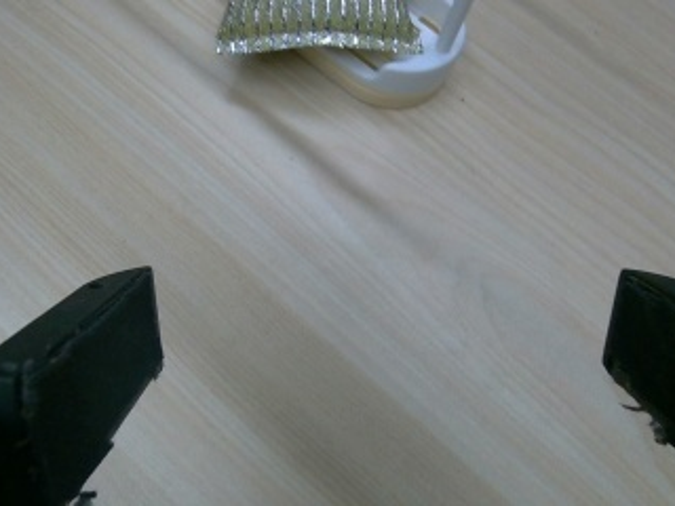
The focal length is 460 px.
The estimated depth of the spot at pixel (53, 222) from the camera is 19.3 centimetres.
A straight line from the spot at pixel (283, 26) to the spot at pixel (112, 268) would be 12.8 centimetres long.
The real-world distance between the spot at pixel (448, 386) and the spot at pixel (53, 222) is approximately 18.0 centimetres.
From the viewpoint of this photo, the spot at pixel (112, 268) is 19.0 centimetres away.
The scene depth at the spot at pixel (222, 363) is 18.3 centimetres.
The vector from the spot at pixel (129, 125) to the spot at pixel (64, 76) has a length of 4.2 centimetres.
The distance from the camera to the spot at pixel (129, 125) is 21.2 centimetres.
